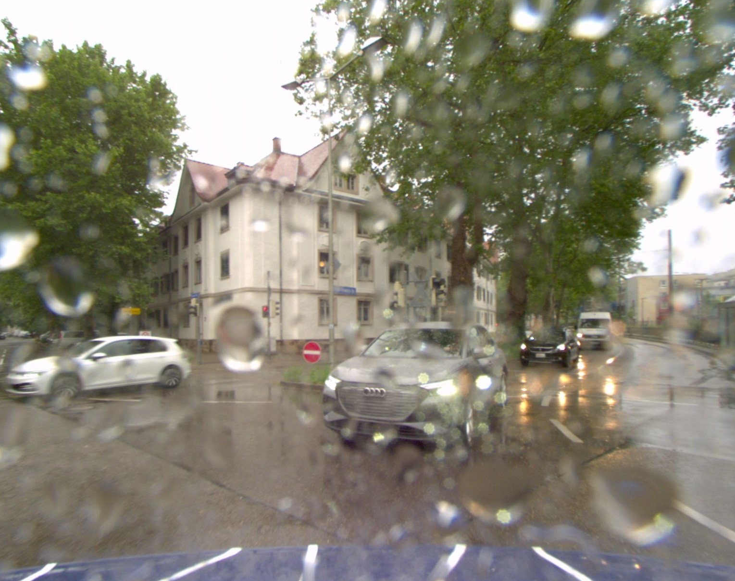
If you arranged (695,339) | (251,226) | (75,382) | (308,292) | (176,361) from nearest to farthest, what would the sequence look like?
(75,382) → (176,361) → (251,226) → (308,292) → (695,339)

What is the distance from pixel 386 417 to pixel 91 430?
7.91 m

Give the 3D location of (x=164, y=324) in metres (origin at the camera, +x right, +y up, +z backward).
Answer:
(-18.25, -2.99, -36.91)

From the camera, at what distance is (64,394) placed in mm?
8950

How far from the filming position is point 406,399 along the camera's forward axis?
17.2ft

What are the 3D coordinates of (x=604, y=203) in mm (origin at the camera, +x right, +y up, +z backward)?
(10028, 3693, -20834)

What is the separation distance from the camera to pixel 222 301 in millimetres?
27053

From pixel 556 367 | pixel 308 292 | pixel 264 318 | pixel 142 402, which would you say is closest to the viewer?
pixel 142 402

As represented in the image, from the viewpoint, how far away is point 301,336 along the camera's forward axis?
26233 mm

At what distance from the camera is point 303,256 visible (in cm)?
2672

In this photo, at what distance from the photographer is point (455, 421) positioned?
513 cm

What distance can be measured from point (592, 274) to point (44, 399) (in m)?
38.0

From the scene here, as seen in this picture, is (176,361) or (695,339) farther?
(695,339)

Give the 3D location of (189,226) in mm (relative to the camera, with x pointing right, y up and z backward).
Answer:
(-13174, 4669, -31156)

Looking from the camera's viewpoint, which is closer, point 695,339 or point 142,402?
point 142,402

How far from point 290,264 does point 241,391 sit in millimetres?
8143

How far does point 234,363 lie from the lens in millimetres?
21110

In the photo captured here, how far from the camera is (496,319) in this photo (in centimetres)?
6870

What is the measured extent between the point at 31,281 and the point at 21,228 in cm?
535

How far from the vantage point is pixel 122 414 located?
9916mm

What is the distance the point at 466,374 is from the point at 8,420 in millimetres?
8345

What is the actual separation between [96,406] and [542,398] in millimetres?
10296

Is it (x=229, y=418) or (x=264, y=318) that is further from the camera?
(x=264, y=318)
